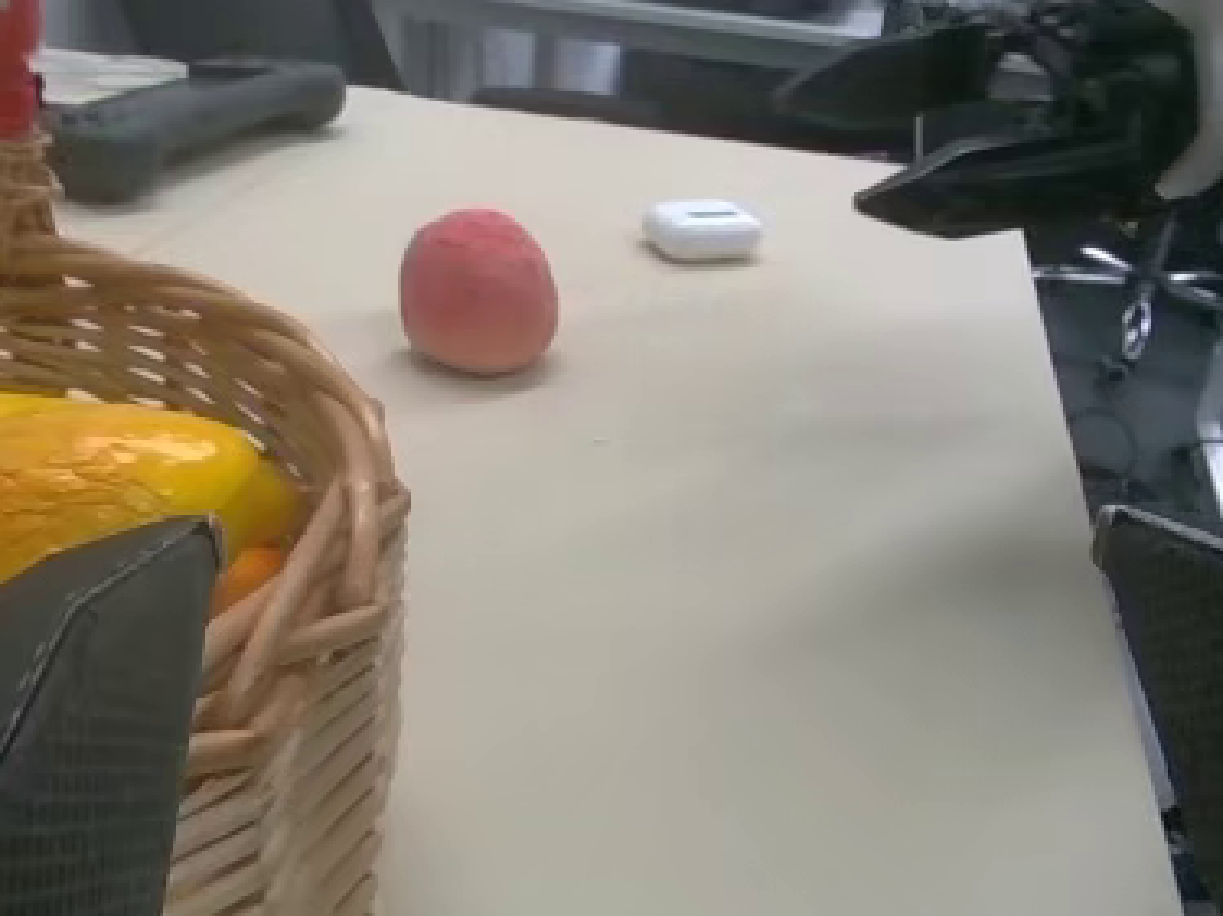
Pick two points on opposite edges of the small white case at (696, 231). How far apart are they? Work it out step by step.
True size ≈ 5.7 cm
Edges: (644, 231), (761, 231)
Apparent size = 761 - 644 = 117 px
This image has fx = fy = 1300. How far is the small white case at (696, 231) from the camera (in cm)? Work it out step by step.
Distance from the camera = focal length * true size / apparent size = 1300 * 5.7 / 117 = 63.3 cm
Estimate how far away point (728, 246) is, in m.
0.636
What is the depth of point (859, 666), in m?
0.343
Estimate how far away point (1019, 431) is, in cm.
48.2
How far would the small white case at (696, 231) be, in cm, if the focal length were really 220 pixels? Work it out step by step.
Distance from the camera = focal length * true size / apparent size = 220 * 5.7 / 117 = 10.7 cm
